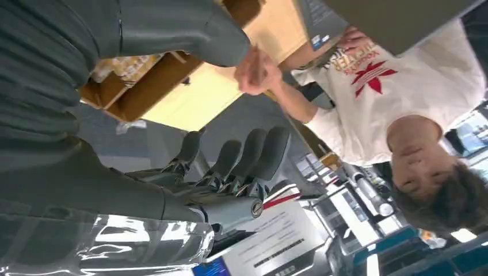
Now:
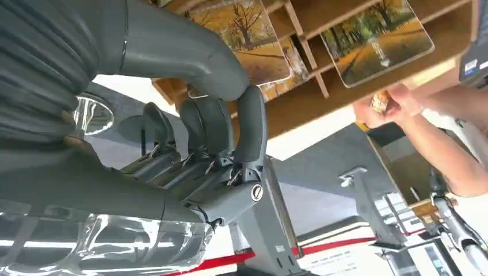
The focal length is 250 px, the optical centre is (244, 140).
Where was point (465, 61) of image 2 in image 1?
[312, 36]
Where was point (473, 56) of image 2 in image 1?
[316, 32]
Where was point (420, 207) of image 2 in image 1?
[327, 158]
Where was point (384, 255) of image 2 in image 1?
[311, 207]
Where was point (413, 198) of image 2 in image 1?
[321, 151]
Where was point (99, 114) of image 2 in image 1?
out of view
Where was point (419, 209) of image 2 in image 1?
[326, 161]
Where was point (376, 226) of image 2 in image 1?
[299, 184]
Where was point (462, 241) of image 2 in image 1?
[356, 177]
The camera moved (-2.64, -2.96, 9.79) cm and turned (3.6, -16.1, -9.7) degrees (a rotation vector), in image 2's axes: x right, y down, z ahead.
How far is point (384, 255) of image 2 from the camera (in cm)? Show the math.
In image 1: (311, 207)
Lens distortion: small
With the camera's turn undone = (311, 207) rotated by (-3.6, 16.1, 9.7) degrees = (381, 252)
Shift in x = 381 − 384 = -3 px, too small to triangulate
Depth ≈ 491.5 cm
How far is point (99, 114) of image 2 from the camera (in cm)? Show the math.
In image 1: out of view, so can't triangulate
Depth ≈ 134.2 cm
